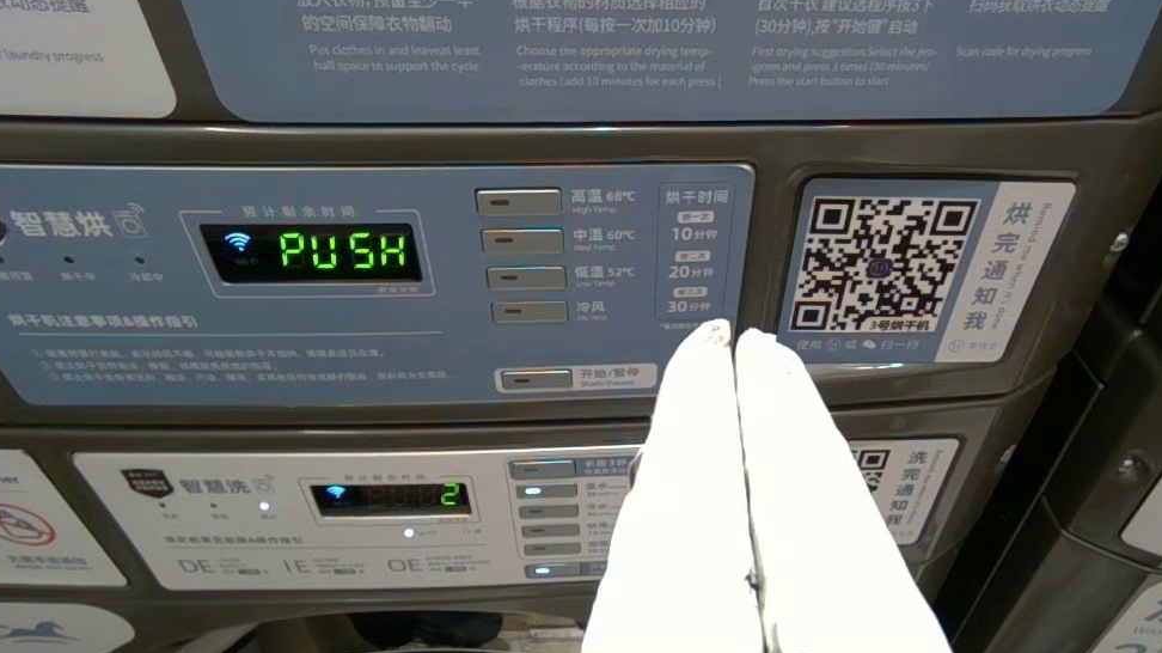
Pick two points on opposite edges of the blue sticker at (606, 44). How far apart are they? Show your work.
Real size ≈ 28.3 cm
Edge pixels: (199, 44), (1143, 44)
Size in the image = 1143 - 199 = 944 px
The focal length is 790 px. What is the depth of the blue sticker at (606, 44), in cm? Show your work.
Depth = focal length * real size / size in the image = 790 * 28.3 / 944 = 23.7 cm
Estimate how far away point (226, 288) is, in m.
0.274
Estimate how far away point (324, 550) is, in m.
0.383
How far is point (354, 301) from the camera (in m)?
0.279
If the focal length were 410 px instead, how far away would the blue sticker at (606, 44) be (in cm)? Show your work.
Depth = focal length * real size / size in the image = 410 * 28.3 / 944 = 12.3 cm
